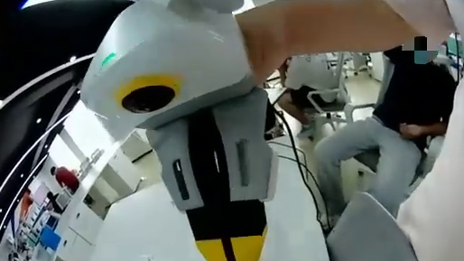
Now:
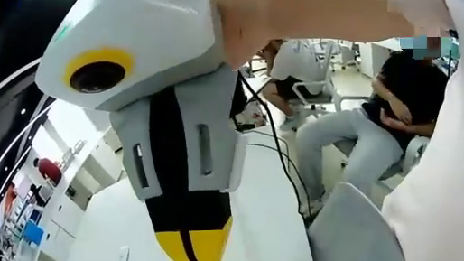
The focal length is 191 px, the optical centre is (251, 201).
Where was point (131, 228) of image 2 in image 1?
[152, 236]
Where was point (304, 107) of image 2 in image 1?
[320, 116]
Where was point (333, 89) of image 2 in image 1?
[347, 96]
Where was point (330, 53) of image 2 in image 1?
[342, 60]
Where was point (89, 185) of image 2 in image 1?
[107, 194]
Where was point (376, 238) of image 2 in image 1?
[392, 245]
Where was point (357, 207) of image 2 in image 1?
[373, 215]
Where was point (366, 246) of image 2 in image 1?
[382, 252]
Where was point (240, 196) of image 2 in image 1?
hidden
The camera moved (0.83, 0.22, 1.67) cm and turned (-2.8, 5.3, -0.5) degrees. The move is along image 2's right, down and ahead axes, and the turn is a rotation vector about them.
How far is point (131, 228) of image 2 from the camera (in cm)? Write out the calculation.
In image 1: (152, 236)
Lens distortion: too large to triangulate
Estimated depth ≈ 61.7 cm
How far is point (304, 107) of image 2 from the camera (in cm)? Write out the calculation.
In image 1: (320, 116)
Lens distortion: too large to triangulate
Estimated depth ≈ 178.0 cm
